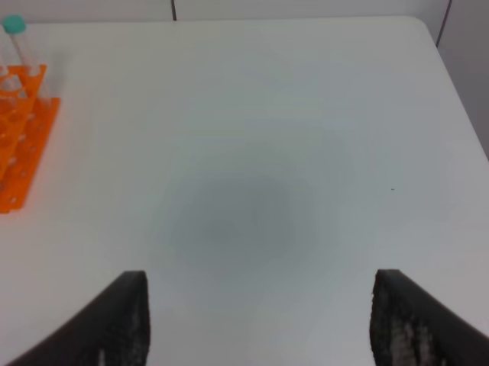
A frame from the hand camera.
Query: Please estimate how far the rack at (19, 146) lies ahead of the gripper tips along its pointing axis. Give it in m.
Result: 0.366 meters
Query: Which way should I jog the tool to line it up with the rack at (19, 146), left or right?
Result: left
